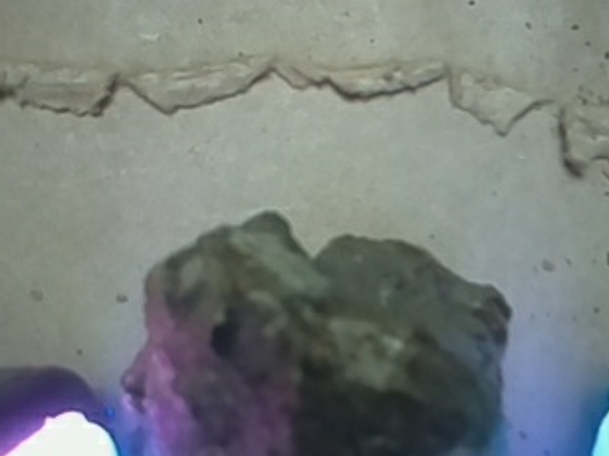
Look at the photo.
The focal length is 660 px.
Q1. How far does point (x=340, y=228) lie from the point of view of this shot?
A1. ~6.9 cm

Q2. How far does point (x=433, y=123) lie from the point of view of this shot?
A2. ~7.1 cm

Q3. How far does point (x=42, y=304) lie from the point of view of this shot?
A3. ~6.8 cm

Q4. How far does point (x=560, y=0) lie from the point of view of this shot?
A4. ~7.2 cm

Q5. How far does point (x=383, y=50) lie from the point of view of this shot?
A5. ~7.2 cm

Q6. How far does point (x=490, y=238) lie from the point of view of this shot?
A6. ~7.0 cm

